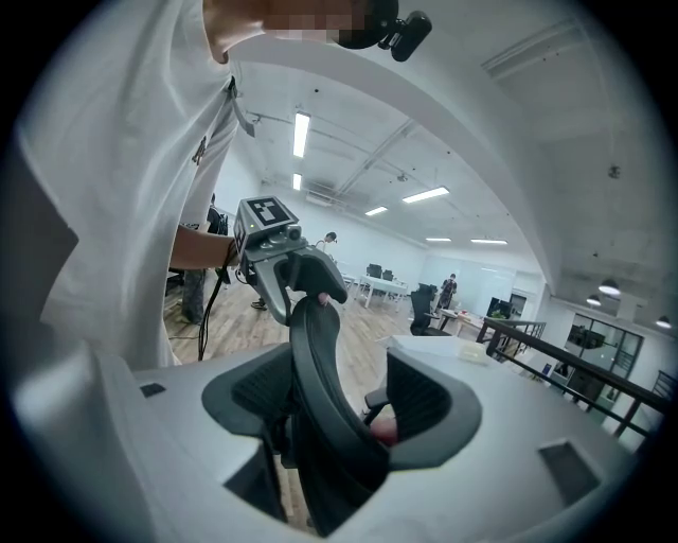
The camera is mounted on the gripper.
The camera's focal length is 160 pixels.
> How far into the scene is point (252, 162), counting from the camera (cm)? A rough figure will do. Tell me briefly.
The estimated depth of point (252, 162) from the camera is 339 centimeters.
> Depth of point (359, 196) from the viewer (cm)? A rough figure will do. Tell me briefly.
The camera sees point (359, 196) at a depth of 509 centimeters.
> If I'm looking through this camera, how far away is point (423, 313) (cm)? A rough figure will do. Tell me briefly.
Measured from the camera, point (423, 313) is 210 centimeters away.
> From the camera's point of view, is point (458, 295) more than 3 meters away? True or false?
true
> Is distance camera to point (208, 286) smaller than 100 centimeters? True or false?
false
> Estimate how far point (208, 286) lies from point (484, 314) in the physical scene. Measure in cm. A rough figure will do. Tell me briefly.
A straight line from point (484, 314) to point (208, 286) would be 677 centimeters long.
